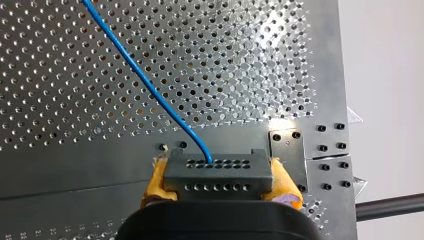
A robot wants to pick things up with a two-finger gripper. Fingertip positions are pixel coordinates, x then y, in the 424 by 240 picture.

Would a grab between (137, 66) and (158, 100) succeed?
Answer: No

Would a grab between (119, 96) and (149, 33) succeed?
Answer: Yes

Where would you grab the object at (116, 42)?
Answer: [[117, 72], [145, 52]]

